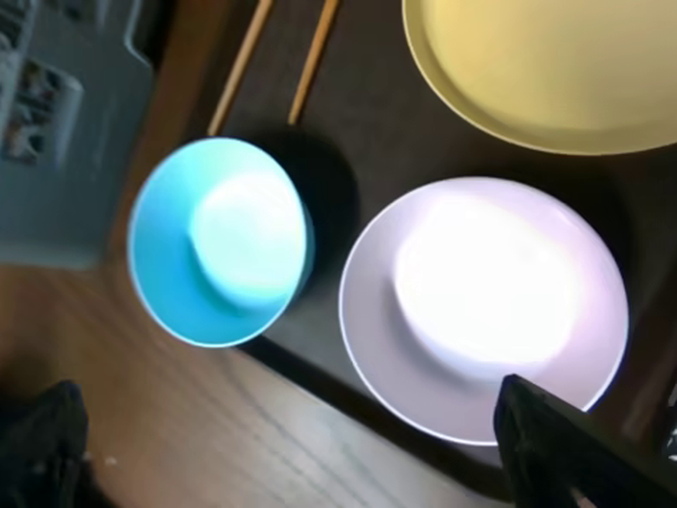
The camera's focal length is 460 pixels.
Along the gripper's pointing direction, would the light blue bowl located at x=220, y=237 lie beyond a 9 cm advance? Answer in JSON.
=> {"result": true}
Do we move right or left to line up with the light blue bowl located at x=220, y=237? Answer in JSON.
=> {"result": "left"}
